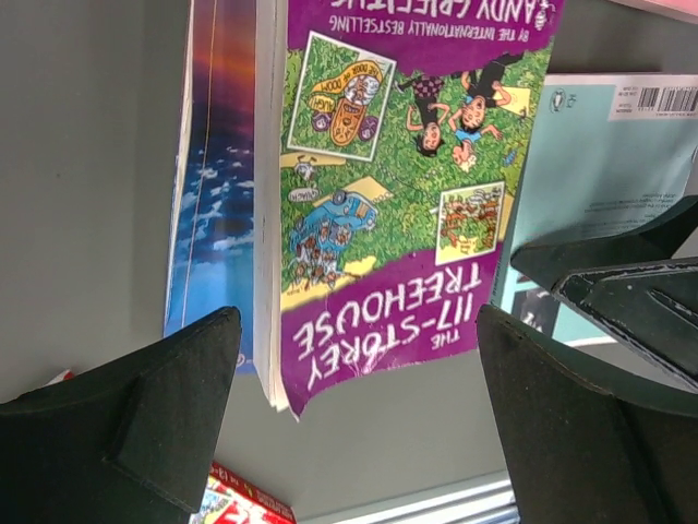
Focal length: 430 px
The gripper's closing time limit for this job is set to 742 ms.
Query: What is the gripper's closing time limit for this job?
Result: The closing time limit is 742 ms.
Query: depth of the spot at pixel (642, 130)
(in metres)
Result: About 0.266 metres
Query: Compared to the spot at pixel (167, 442), how much farther from the lens is the spot at pixel (457, 153)? (in metres)
Result: About 0.094 metres
Query: More than 0.31 metres between the camera and the spot at pixel (217, 241)? (yes/no)
Result: No
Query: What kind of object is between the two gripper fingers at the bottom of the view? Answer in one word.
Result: Book
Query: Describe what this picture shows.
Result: A gripper with dark fingers is positioned over an upside-down purple and green paperback, with other books lying around it on a grey surface.
Query: Tell me the distance from the viewpoint to the purple Treehouse book at (394, 217). (in metres)
Result: About 0.185 metres
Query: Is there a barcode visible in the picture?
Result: Yes, there is.
